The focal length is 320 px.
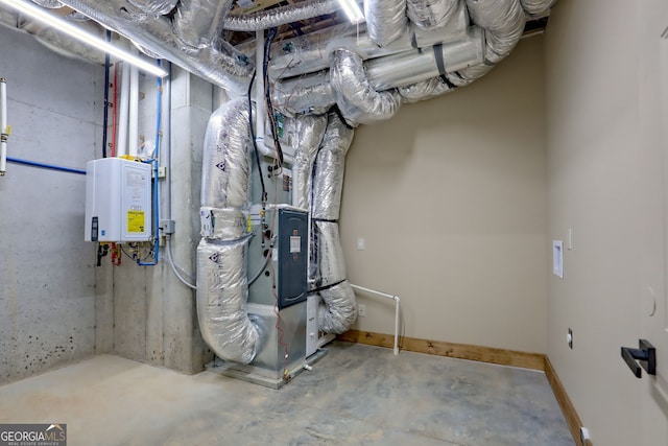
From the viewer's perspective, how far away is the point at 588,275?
5.73ft

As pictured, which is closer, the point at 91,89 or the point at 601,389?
the point at 601,389

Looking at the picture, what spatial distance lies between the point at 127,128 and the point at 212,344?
2203 millimetres

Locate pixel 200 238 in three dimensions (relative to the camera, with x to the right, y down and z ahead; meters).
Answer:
(-1.21, 0.14, 2.90)

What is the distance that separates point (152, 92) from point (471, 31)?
283 centimetres

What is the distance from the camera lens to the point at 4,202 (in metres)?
2.55

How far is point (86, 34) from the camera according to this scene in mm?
2139

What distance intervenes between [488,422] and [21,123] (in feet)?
13.9

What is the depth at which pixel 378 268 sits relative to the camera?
11.6 feet

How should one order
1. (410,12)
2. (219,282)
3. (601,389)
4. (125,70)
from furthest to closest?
(125,70)
(219,282)
(410,12)
(601,389)

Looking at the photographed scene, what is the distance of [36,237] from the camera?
2740 millimetres

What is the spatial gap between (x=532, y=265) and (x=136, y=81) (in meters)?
4.05

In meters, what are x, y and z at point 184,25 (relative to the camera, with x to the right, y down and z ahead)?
(-0.94, -1.23, 2.00)

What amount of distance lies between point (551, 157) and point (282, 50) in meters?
2.44

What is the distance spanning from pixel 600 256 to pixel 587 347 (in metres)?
0.56

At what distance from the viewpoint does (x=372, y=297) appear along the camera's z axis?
3.56 meters

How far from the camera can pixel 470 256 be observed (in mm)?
3139

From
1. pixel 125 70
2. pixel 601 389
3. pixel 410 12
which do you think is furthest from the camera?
pixel 125 70

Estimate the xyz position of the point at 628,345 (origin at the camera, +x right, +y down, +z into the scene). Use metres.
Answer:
(1.18, 0.49, 1.28)

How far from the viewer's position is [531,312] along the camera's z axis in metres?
2.91

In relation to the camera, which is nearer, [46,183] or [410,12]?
[410,12]

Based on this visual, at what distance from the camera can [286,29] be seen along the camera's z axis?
9.91 ft
